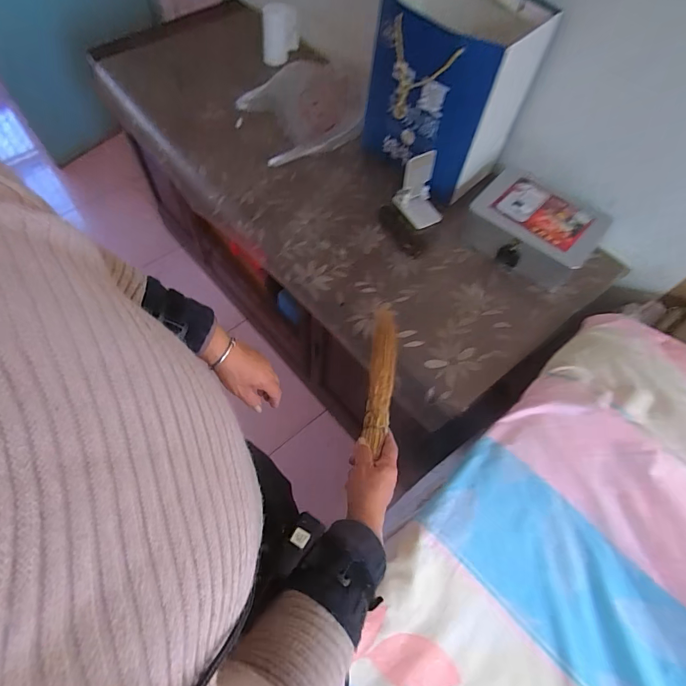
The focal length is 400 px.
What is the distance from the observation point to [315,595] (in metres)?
0.366

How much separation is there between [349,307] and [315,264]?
127 millimetres

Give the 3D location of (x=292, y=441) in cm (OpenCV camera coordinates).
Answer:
(-17.8, 34.5, 134.1)

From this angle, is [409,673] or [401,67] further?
[401,67]

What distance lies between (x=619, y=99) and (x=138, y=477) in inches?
39.54

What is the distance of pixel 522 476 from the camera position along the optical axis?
24.15 inches

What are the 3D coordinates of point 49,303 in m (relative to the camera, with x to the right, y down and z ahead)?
(-0.147, -0.019, 0.190)

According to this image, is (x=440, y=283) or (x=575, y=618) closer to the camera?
(x=575, y=618)

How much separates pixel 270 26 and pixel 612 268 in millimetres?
1155

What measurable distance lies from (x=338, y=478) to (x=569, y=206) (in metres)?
0.926

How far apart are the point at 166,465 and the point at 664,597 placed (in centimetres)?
67.4

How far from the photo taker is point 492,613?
1.722ft

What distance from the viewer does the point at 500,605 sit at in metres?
0.533

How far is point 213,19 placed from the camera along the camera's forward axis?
1.347 m

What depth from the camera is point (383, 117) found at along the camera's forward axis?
3.097 ft

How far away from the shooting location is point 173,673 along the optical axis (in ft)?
0.537

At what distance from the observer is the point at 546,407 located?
657mm

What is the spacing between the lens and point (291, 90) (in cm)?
107.4

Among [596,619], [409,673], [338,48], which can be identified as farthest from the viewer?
[338,48]

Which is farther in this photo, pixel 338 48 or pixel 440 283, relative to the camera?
pixel 338 48

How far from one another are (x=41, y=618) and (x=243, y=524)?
0.127 m

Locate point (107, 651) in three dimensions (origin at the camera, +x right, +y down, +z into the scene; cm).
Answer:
(-9.4, 12.3, 14.3)

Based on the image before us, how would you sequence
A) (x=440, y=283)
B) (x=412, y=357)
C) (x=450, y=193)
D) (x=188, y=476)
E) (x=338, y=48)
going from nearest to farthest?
(x=188, y=476), (x=412, y=357), (x=440, y=283), (x=450, y=193), (x=338, y=48)
